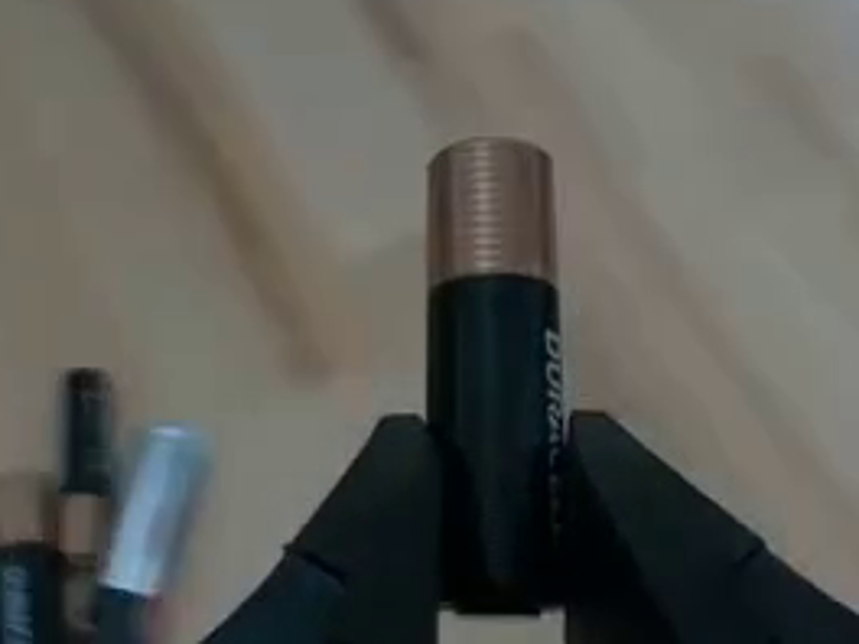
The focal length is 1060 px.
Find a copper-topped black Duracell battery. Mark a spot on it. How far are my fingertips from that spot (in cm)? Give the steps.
Where the fingertips would meet: at (479, 460), depth ≈ 10.9 cm
Copper-topped black Duracell battery: at (496, 359), depth ≈ 9.9 cm
Forward = object depth - fingertip depth = 9.9 - 10.9 = -1.0 cm
Right of the fingertips ≈ 0.1 cm
Down from the fingertips ≈ -1.1 cm
Total distance = √(forward² + right² + down²) = √((-1.0)² + 0.1² + (-1.1)²) = 1.5 cm
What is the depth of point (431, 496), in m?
0.09
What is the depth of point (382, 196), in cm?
27.0
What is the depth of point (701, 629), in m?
0.06
